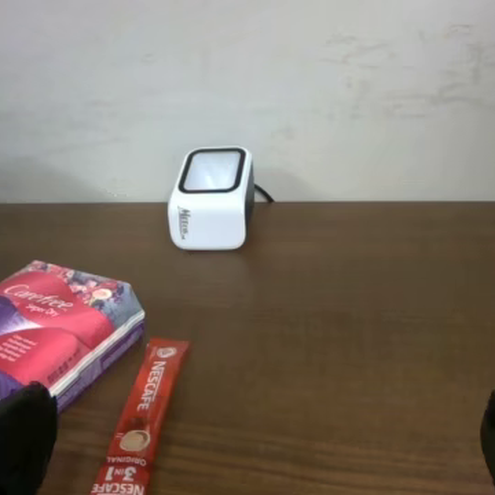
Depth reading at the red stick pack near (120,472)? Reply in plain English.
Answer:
Measured from the camera, the red stick pack near (120,472) is 27.1 centimetres away.
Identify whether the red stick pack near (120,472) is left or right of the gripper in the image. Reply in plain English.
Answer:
Aligning the TCP with the red stick pack near (120,472) requires a shift to the left.
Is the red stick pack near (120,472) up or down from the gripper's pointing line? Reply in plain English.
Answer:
To aim directly at the red stick pack near (120,472), the end effector must shift, in its own frame, down.
